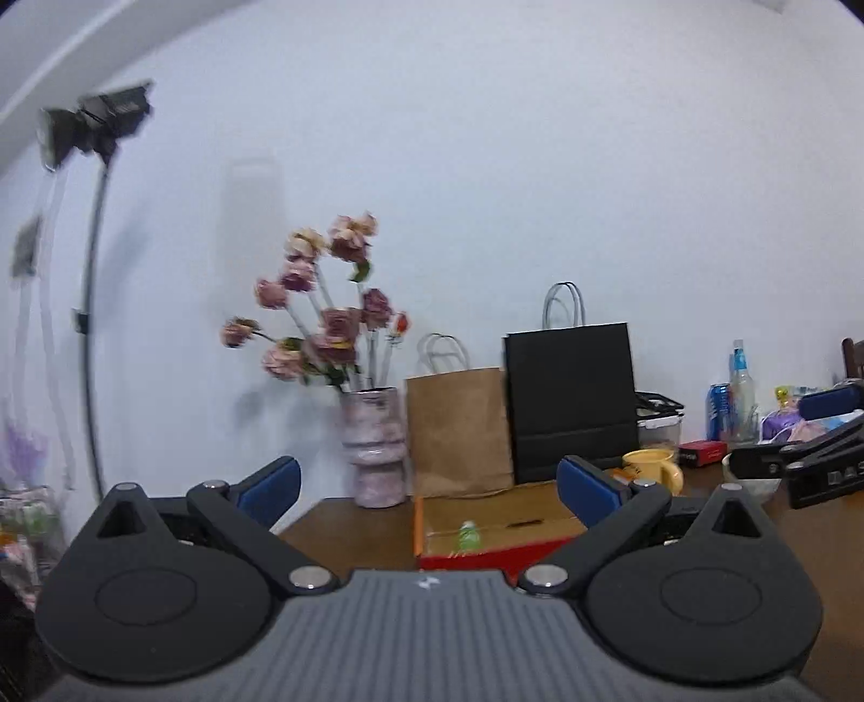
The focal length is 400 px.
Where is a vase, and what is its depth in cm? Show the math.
Location: (373, 432)
Opposite edges: (346, 451), (405, 445)
Apparent size = sqrt((405 - 346)**2 + (451 - 445)**2) = 59 px
Physical size ~ 11.9 cm
Distance from the camera = focal length * physical size / apparent size = 400 * 11.9 / 59 = 80.7 cm
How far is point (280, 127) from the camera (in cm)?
95.2
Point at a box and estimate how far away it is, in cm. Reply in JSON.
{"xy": [523, 522], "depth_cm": 59.7}
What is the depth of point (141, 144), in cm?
102.3
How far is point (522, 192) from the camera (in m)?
0.869
